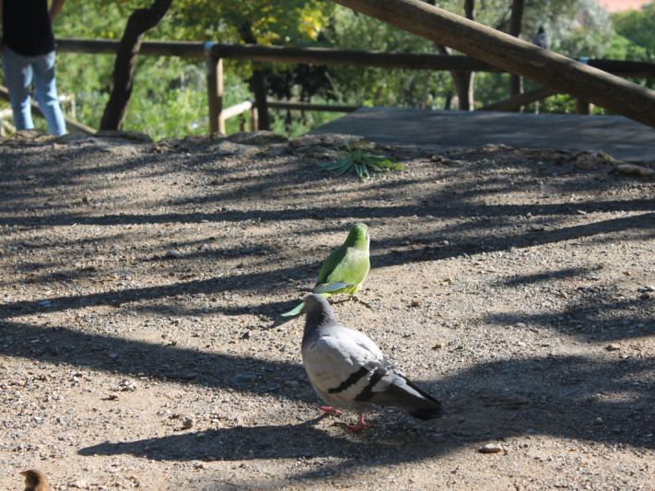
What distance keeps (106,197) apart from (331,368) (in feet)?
9.68

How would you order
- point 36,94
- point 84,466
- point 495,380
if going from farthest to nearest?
point 36,94, point 495,380, point 84,466

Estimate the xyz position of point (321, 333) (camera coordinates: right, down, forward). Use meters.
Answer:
(-0.02, 0.31, 2.21)

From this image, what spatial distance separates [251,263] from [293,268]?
263 mm

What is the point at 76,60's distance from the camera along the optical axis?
11982mm

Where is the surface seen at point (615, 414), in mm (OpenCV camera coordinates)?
(1018, 596, 2203)

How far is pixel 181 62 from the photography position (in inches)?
494

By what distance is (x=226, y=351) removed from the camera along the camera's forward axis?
2811 mm

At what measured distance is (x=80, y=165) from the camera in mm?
4919

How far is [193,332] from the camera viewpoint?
9.76 feet

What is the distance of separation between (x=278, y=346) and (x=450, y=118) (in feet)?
13.8

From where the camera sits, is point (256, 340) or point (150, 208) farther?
point (150, 208)

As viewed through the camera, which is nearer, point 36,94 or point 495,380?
point 495,380

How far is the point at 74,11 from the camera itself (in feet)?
38.5

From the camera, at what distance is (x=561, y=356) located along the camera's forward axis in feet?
8.60

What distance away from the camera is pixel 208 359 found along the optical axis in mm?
2744

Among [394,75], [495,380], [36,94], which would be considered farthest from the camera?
[394,75]

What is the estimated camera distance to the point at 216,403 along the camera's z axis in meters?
2.44

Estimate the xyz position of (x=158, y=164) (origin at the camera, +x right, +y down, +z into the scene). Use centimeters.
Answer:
(-134, -65, 496)

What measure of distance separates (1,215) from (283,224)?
1.90 m

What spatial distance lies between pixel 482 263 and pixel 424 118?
3207mm

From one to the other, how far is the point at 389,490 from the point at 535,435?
0.58 metres

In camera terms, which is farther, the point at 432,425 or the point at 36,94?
the point at 36,94
